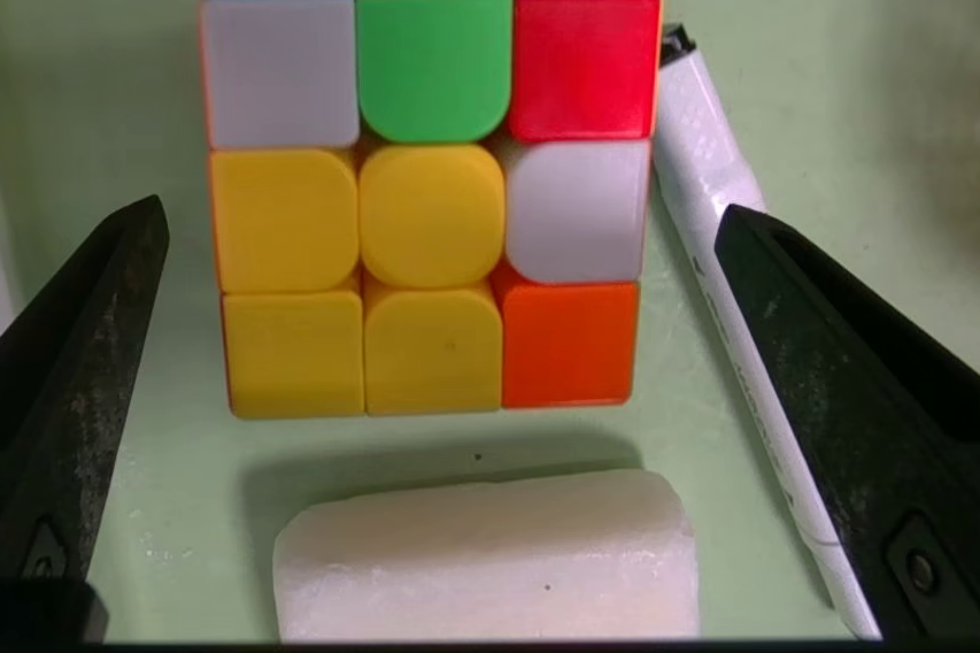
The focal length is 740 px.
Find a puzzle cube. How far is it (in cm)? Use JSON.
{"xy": [483, 319], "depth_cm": 9.8}
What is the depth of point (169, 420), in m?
0.160
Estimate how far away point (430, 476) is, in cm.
16.7
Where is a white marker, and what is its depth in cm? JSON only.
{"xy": [702, 169], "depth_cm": 13.8}
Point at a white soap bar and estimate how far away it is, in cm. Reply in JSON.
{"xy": [545, 557], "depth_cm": 14.3}
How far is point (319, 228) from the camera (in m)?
0.094
